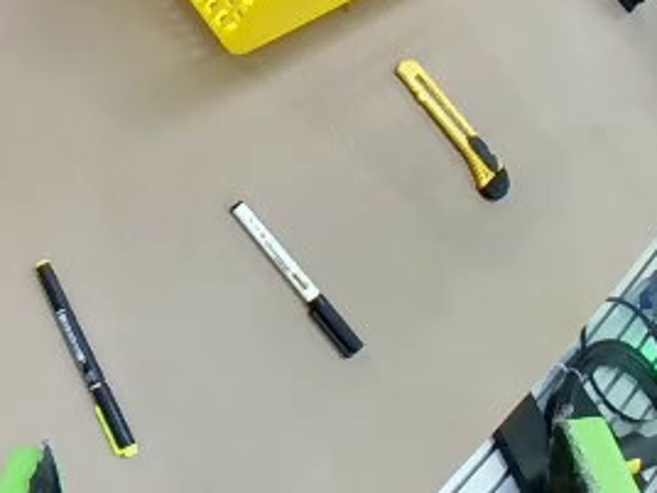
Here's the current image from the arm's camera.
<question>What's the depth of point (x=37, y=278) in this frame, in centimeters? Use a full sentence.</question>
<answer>The distance from the camera to point (x=37, y=278) is 54.4 cm.</answer>
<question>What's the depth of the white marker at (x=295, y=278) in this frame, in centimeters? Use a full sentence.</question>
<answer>The distance from the camera to the white marker at (x=295, y=278) is 63.1 cm.</answer>
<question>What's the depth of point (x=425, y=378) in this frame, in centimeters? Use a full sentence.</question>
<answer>The distance from the camera to point (x=425, y=378) is 66.8 cm.</answer>
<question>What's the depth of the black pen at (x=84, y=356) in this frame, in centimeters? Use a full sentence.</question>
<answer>The distance from the camera to the black pen at (x=84, y=356) is 53.5 cm.</answer>
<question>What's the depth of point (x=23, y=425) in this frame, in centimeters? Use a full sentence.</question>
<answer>The distance from the camera to point (x=23, y=425) is 50.9 cm.</answer>
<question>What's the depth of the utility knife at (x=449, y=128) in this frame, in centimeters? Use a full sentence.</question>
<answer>The distance from the camera to the utility knife at (x=449, y=128) is 75.7 cm.</answer>
